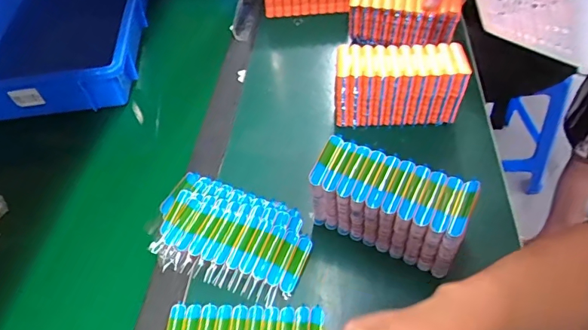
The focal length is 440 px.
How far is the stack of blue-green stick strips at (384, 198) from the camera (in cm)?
46.6
